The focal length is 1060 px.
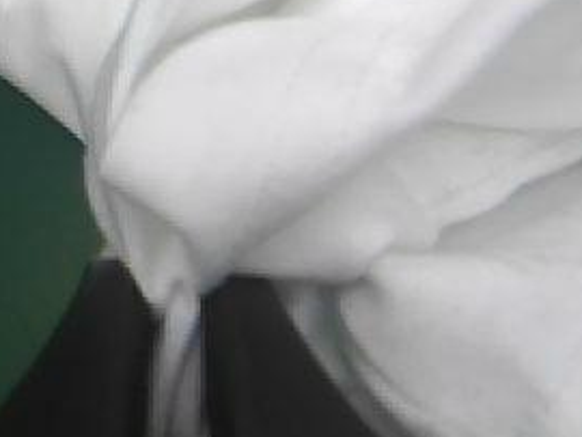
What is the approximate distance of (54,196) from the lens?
39.9cm

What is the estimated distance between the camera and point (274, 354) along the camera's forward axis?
0.10 metres

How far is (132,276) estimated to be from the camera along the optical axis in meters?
0.11

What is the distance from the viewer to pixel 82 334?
0.10 metres

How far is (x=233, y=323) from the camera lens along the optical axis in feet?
0.34

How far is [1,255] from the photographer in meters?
0.40

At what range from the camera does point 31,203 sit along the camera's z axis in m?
0.40

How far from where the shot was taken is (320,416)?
9.0 centimetres

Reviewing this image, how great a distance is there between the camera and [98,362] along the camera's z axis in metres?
0.10
